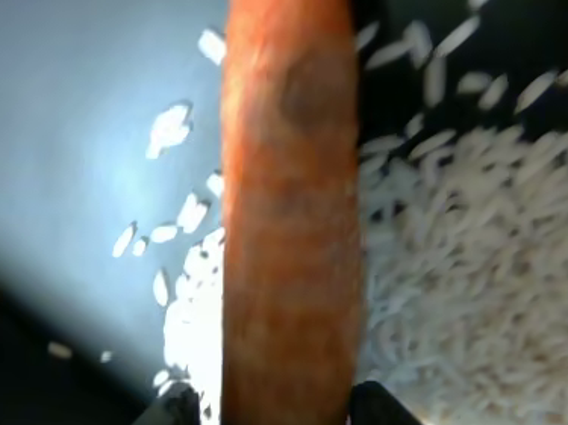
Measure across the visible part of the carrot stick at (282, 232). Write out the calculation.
True size: about 2.1 cm
Edge pixels: (225, 232), (360, 233)
Size in the image = sqrt((360 - 225)^2 + (233 - 232)^2) = 135 px
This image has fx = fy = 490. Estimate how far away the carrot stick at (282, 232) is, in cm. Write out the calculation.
Distance = focal length * true size / size in the image = 490 * 2.1 / 135 = 7.6 cm
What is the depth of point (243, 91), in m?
0.070
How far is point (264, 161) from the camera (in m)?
0.071
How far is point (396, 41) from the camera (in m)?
0.074
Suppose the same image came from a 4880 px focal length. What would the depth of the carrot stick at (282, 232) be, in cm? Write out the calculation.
Distance = focal length * true size / size in the image = 4880 * 2.1 / 135 = 75.9 cm
